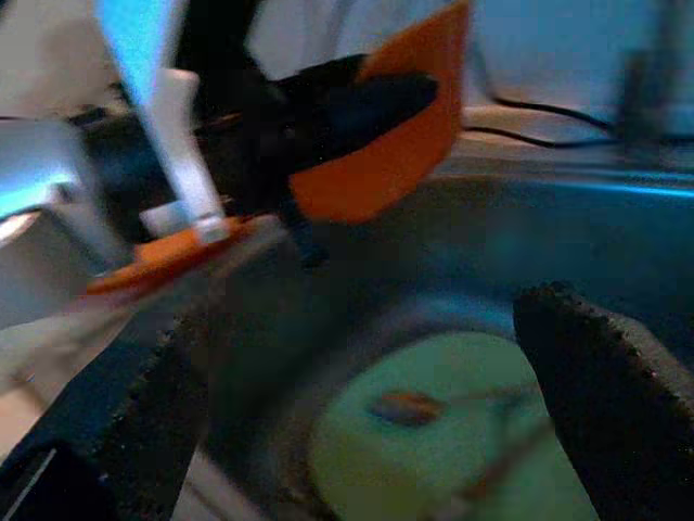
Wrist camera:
<question>Tell me how far into the scene the point at (528, 190) sits, measured from the camera. Give it in millimeters. Leave out the unit.</question>
<answer>403</answer>
<question>Who's farther from the camera here, the point at (110, 322) or the green plate at (434, 433)?</question>
<answer>green plate at (434, 433)</answer>
<question>The point at (63, 393) and the point at (567, 340): which one is nearer to the camera?</question>
<answer>point at (63, 393)</answer>
<question>Would you say the point at (115, 201) sits under 200 millimeters away from the camera? (Y/N)</question>
<answer>Y</answer>
<question>Would you say the point at (497, 140) lies more than 900 millimeters from where the camera is? (Y/N)</question>
<answer>N</answer>
<question>At what distance from the camera does the point at (635, 413) appear? Give it in millimeters. Leave out the unit.</question>
<answer>66</answer>
